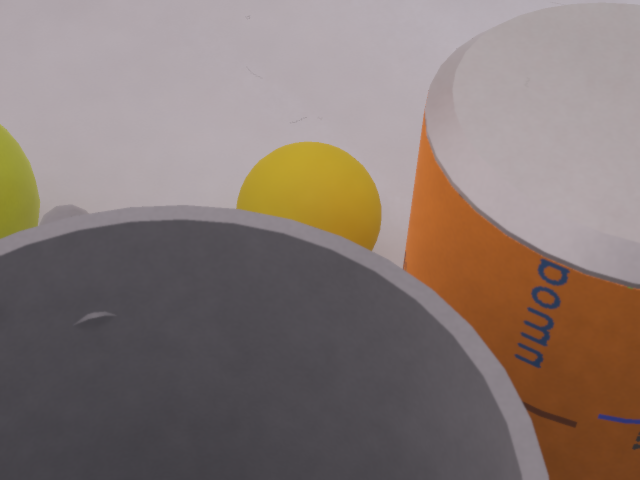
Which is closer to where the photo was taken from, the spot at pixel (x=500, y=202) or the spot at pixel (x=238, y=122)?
spot at pixel (x=500, y=202)

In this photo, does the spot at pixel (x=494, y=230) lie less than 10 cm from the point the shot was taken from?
no

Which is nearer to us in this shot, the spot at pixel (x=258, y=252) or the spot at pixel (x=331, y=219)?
spot at pixel (x=258, y=252)

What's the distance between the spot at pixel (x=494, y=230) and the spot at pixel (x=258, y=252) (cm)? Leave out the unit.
3.5

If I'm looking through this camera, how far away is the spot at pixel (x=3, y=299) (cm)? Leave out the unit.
14.0

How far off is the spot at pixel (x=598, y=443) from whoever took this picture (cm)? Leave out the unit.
16.6

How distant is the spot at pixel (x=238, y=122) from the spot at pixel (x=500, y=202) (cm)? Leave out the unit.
19.7

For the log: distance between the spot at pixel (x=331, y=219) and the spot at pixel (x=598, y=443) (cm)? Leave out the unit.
10.7

